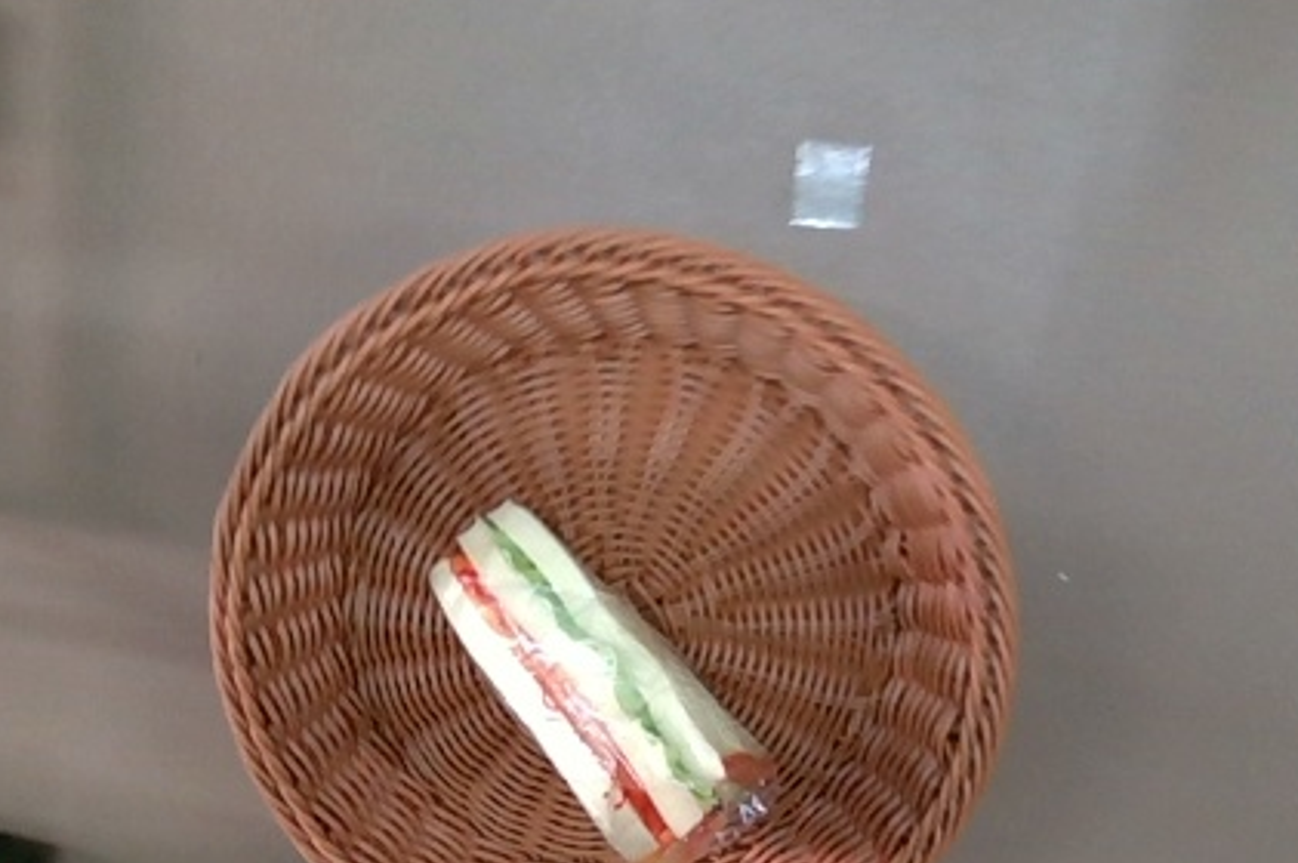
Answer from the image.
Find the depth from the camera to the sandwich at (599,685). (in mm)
around 405mm

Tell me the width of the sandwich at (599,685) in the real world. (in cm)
around 5.4cm

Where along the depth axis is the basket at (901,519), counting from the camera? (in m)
around 0.450m

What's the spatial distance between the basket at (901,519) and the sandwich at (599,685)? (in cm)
around 13.4cm

